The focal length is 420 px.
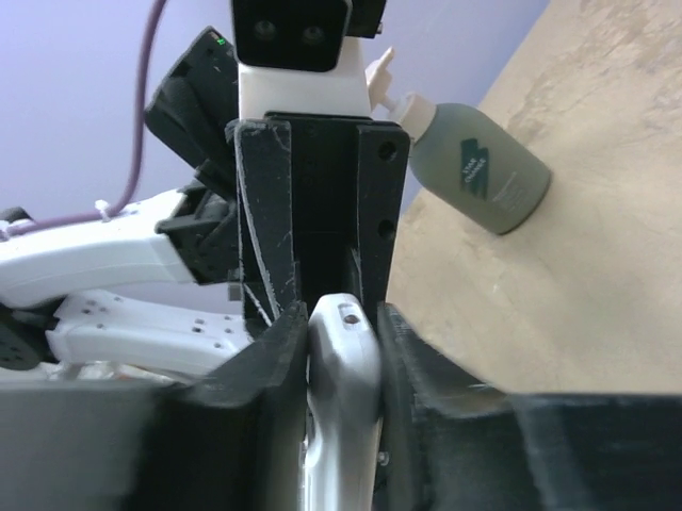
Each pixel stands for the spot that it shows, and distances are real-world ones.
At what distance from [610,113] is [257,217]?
37.7 cm

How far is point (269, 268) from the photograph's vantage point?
0.522ft

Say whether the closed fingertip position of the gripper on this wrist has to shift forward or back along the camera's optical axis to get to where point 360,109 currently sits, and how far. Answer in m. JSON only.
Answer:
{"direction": "forward", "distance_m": 0.037}

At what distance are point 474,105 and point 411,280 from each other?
0.302m

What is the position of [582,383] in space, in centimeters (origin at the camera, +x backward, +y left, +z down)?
(-28.7, -16.1, 8.4)

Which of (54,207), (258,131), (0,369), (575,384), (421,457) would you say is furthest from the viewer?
(54,207)

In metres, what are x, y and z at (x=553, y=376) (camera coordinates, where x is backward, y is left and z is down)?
(-0.308, -0.151, 0.085)

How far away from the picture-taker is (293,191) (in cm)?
18.0

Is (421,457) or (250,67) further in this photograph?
(250,67)

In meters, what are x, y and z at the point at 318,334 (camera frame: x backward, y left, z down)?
(-0.120, 0.009, 0.021)

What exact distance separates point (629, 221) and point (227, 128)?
0.295 metres

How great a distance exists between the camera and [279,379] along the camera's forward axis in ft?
0.266

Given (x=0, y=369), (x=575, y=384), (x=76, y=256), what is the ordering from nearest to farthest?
(x=575, y=384)
(x=76, y=256)
(x=0, y=369)

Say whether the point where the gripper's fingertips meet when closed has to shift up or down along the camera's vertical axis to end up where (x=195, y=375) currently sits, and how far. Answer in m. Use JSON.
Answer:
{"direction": "down", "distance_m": 0.090}

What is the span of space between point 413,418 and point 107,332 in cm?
38.5

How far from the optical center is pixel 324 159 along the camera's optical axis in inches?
6.97

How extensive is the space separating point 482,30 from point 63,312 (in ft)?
2.092

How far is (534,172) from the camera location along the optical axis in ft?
1.302

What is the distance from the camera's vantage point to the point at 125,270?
12.54 inches

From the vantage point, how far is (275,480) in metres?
0.067

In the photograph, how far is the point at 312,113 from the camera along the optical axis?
0.594 ft

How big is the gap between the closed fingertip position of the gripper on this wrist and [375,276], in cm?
2.5

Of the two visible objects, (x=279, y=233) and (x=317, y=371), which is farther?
(x=279, y=233)

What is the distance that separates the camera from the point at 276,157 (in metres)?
0.162

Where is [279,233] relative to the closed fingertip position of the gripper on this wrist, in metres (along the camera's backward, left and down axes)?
(-0.013, 0.025, -0.029)
